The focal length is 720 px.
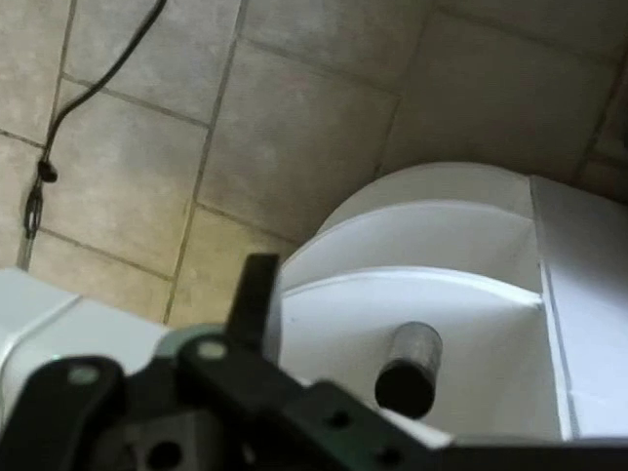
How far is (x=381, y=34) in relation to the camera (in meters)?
1.090

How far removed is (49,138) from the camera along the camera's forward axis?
127.5 cm

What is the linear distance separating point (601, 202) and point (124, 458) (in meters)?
1.019

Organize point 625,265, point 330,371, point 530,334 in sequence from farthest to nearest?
point 625,265 → point 330,371 → point 530,334

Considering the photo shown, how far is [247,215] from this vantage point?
1.240 metres

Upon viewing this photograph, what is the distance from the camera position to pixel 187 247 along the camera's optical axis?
4.224 feet

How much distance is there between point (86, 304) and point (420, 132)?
0.842m

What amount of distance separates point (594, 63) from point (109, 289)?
926 millimetres

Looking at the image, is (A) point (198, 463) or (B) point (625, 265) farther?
(B) point (625, 265)

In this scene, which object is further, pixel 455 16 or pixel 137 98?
pixel 137 98

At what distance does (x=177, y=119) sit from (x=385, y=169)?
1.193ft

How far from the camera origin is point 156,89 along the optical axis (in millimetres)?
1208

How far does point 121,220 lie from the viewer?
1303mm

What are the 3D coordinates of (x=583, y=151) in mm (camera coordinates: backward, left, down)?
(-1070, -410, -128)

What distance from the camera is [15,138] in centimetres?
129.5

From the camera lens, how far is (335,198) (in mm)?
1189

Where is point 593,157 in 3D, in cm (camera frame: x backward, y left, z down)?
(-106.8, -42.4, -11.9)
